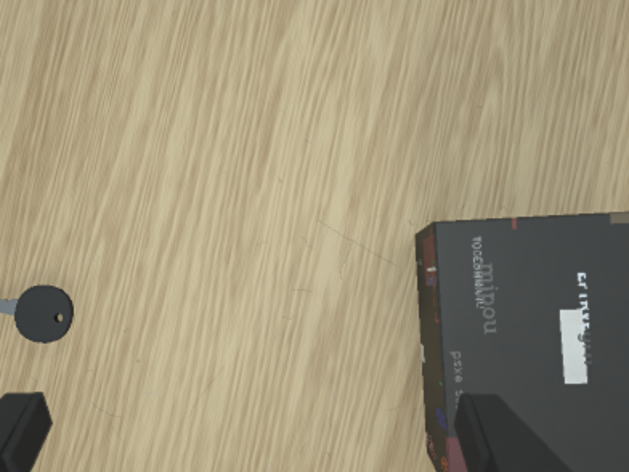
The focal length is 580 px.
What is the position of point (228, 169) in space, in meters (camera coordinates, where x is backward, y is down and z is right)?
(-0.256, -0.029, -0.038)

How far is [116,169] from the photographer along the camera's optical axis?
258mm

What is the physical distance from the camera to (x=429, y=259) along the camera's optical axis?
8.22 inches

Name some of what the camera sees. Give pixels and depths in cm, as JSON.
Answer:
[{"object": "key", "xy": [36, 312], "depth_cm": 25.1}, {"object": "box", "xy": [560, 342], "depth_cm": 19.0}]

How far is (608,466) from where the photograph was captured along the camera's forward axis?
0.611 feet

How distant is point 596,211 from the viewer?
246 millimetres

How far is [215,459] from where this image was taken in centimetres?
24.5

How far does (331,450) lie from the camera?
24.3 cm

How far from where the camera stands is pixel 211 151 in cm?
25.7

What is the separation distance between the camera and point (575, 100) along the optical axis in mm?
250

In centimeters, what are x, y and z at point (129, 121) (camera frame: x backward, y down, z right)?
(-26.0, -5.2, -8.4)
